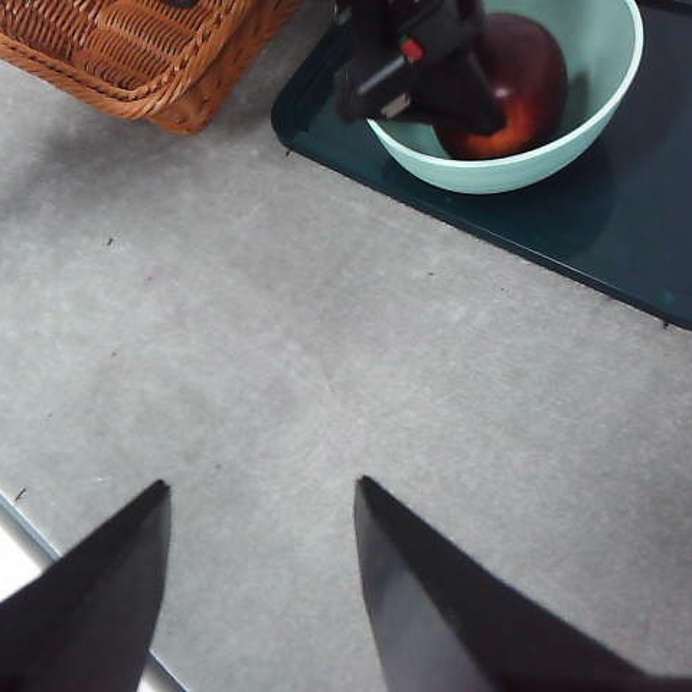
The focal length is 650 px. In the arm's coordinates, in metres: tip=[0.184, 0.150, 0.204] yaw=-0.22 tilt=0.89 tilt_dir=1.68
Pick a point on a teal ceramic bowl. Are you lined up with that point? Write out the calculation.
Teal ceramic bowl: at (599, 35)
Spot straight below the gripper: (418, 591)
Offset right in the image: about 0.111 m
Offset up in the image: about 0.227 m
Image right, in the arm's axes = (cos(yaw), sin(yaw)) = (cos(-0.22), sin(-0.22)) = (0.976, -0.218)
Image up, in the arm's axes = (-sin(yaw), cos(yaw)) = (0.218, 0.976)
Move = offset right * image right + offset up * image up = 0.111 * (0.976, -0.218) + 0.227 * (0.218, 0.976) = (0.158, 0.197) m
New position = tip + move = (0.184, 0.150) + (0.158, 0.197) = (0.342, 0.347) m
Length of the move = sqrt(0.158^2 + 0.197^2) = 0.253 m
Lined up (within 0.02 m)? 0.253 >= 0.02, so no
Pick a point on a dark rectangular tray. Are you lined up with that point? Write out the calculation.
Dark rectangular tray: at (614, 222)
Spot straight below the gripper: (418, 591)
Offset right in the image: about 0.107 m
Offset up in the image: about 0.156 m
Image right, in the arm's axes = (cos(yaw), sin(yaw)) = (cos(-0.22), sin(-0.22)) = (0.976, -0.218)
Image up, in the arm's axes = (-sin(yaw), cos(yaw)) = (0.218, 0.976)
Move = offset right * image right + offset up * image up = 0.107 * (0.976, -0.218) + 0.156 * (0.218, 0.976) = (0.138, 0.129) m
New position = tip + move = (0.184, 0.150) + (0.138, 0.129) = (0.322, 0.279) m
Length of the move = sqrt(0.138^2 + 0.129^2) = 0.189 m
Lined up (within 0.02 m)? 0.189 >= 0.02, so no
